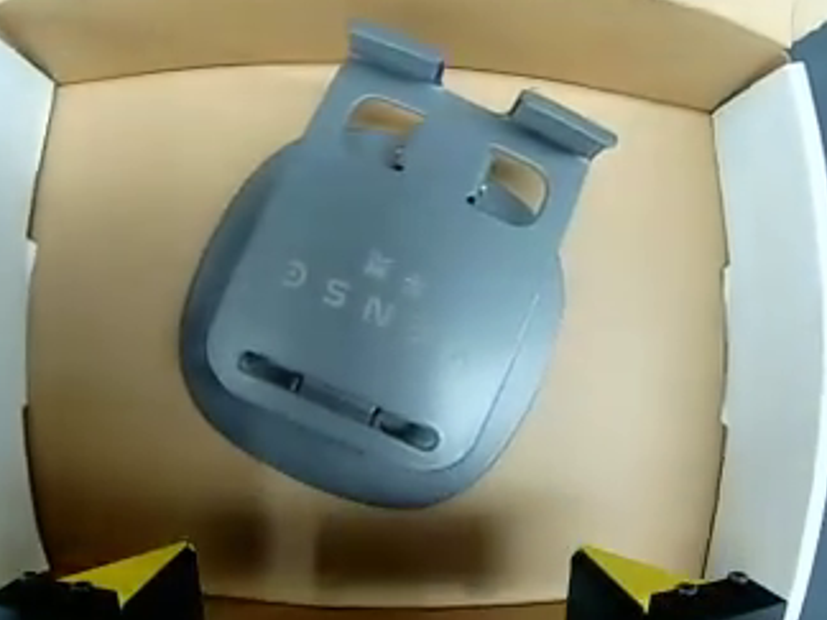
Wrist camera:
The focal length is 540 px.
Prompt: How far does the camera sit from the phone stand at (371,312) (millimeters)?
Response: 100 millimeters

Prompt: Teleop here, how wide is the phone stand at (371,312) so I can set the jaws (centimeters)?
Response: 7.7 centimeters

